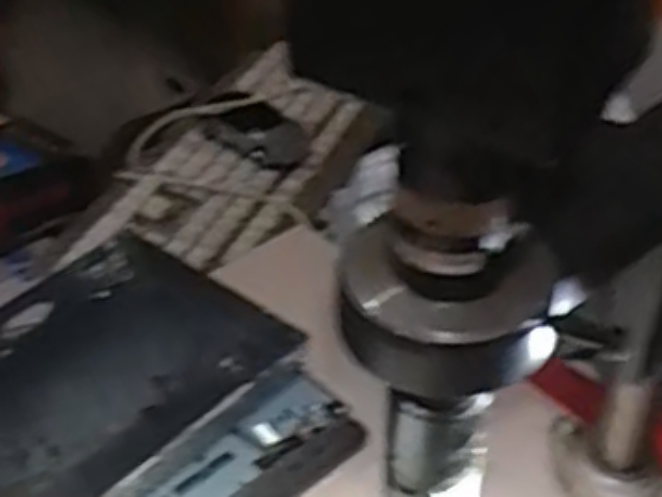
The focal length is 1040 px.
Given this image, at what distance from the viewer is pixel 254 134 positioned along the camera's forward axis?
0.900m

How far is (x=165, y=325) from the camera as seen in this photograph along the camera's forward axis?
0.521m

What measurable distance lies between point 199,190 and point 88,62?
480mm

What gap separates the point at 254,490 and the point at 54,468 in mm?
91

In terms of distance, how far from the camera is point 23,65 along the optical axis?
1.210 metres

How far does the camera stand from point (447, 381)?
0.881 ft

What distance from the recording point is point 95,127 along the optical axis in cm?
126.8

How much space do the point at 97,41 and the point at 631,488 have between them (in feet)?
3.225

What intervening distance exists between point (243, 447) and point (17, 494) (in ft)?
0.340

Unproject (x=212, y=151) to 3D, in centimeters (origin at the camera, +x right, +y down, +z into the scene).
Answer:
(-10.4, -8.4, 90.7)

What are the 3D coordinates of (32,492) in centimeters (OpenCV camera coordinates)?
(-13.2, 10.8, 45.0)

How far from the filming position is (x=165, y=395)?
49.3cm

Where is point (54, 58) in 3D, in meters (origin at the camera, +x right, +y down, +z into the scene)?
(-0.327, -0.223, 1.240)

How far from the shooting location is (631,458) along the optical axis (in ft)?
1.507

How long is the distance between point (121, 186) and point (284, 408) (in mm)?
405

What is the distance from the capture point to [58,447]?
1.537ft

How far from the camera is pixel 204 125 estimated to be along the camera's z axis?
0.914 m

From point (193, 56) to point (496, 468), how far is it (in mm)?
962
